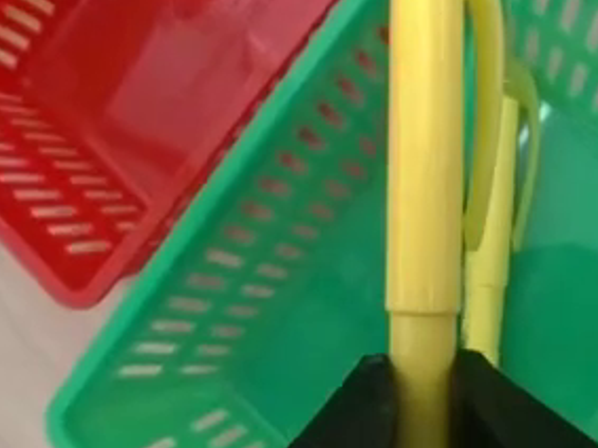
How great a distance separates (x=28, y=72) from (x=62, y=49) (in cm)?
1.3

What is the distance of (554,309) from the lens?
0.561ft

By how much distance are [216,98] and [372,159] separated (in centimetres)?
5.6

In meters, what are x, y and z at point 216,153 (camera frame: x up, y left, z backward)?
(0.015, 0.017, -0.147)

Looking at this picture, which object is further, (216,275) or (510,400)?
(216,275)

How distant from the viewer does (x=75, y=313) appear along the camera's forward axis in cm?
22.2

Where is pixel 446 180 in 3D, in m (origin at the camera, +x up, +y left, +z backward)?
(0.006, -0.020, -0.093)

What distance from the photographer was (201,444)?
169 millimetres

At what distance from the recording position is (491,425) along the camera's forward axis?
7.6 centimetres

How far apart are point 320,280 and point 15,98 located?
0.381 ft

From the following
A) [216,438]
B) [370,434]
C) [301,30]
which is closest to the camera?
[370,434]

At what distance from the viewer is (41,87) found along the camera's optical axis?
232 mm

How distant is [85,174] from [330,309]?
0.275 feet

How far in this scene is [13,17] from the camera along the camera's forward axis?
0.723 feet

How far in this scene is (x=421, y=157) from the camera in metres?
0.093

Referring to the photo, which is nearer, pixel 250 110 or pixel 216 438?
pixel 250 110

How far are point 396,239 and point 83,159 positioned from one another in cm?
14.6

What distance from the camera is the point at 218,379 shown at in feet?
0.609

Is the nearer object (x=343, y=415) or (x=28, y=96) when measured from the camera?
(x=343, y=415)

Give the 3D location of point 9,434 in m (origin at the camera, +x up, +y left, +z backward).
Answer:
(-0.069, 0.094, -0.226)

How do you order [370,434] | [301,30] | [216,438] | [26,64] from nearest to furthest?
[370,434], [301,30], [216,438], [26,64]

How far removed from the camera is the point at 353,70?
0.492 feet
